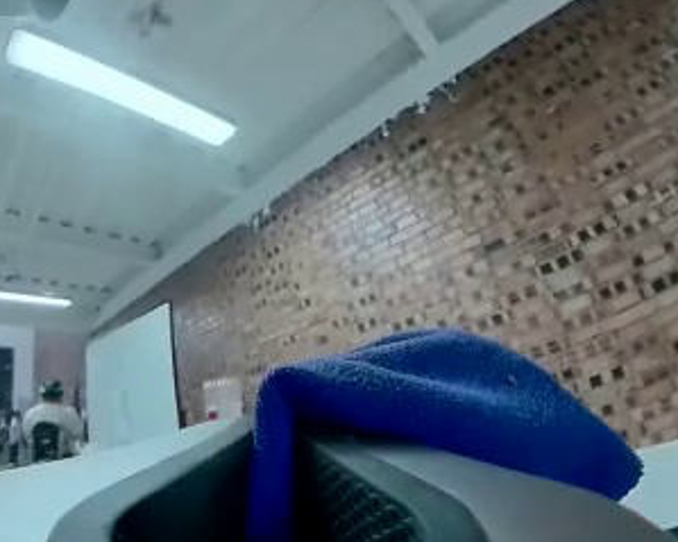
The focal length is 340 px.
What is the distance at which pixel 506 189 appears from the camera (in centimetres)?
182.1

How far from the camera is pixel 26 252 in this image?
3.38 metres

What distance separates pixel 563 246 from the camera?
1618 mm

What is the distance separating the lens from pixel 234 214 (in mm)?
3183

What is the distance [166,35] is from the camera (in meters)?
1.75

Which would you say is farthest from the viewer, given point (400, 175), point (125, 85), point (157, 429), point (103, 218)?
point (103, 218)

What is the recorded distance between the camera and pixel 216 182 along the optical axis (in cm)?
296.1

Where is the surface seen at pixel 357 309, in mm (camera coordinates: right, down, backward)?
(119, 250, -2236)

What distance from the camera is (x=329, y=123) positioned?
9.620ft

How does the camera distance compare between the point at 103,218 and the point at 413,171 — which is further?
the point at 103,218

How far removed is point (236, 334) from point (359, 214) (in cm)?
149.0

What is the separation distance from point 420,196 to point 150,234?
336.5 cm

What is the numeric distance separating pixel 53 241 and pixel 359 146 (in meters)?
3.54

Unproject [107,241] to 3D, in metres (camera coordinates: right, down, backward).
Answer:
(-2.838, -0.338, -3.624)

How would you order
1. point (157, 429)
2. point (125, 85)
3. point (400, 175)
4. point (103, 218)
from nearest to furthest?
point (125, 85) → point (157, 429) → point (400, 175) → point (103, 218)

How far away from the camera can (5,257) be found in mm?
3286

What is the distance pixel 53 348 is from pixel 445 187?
637.9 centimetres

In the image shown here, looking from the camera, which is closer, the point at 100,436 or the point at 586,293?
the point at 586,293

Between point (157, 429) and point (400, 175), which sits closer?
point (157, 429)

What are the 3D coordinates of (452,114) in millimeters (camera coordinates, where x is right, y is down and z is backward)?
(748, -980, -2060)

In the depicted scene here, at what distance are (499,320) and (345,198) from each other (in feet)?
4.29

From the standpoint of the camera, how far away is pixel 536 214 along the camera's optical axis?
1.71 m

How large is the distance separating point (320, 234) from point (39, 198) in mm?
2958
